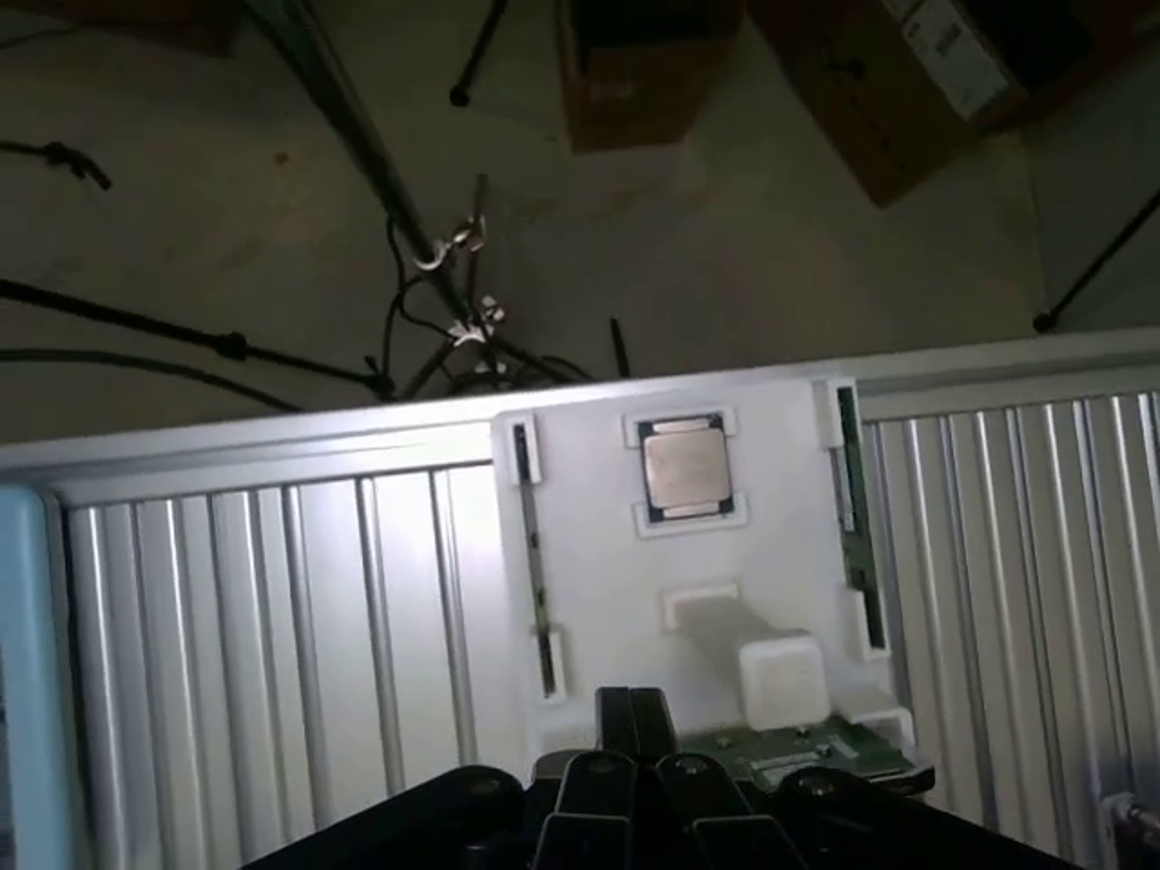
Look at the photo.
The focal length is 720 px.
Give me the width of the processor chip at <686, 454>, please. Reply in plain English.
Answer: The physical width of the processor chip at <686, 454> comes out to 44mm.
